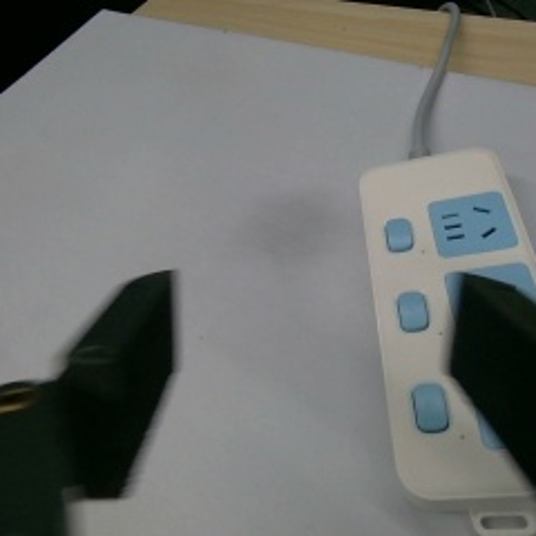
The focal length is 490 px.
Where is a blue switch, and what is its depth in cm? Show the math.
Pixel: (432, 414)
Opposite edges: (426, 386), (435, 432)
Span in the image = √((435 - 426)² + (432 - 386)²) = 47 px
Physical span ≈ 1.7 cm
Distance from the camera = focal length × physical span / span in the image = 490 × 1.7 / 47 = 17.7 cm
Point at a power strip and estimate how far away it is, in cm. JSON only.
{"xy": [445, 228], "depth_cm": 22.3}
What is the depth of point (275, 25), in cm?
43.1
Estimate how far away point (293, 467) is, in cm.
21.3
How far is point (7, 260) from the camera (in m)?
0.353
